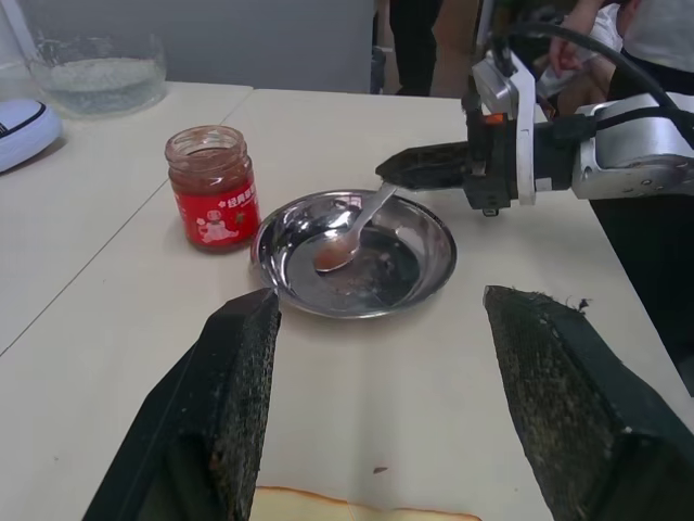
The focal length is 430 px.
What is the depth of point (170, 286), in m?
0.299
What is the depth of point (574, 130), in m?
0.259
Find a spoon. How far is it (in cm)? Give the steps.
Location: (338, 252)
Edges: (319, 271), (396, 187)
Size in the image = √((396 - 319)² + (271 - 187)²) = 114 px
Physical size ≈ 8.7 cm
Distance = focal length · physical size / size in the image = 430 · 8.7 / 114 = 32.8 cm
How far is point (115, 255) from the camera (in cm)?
32.5
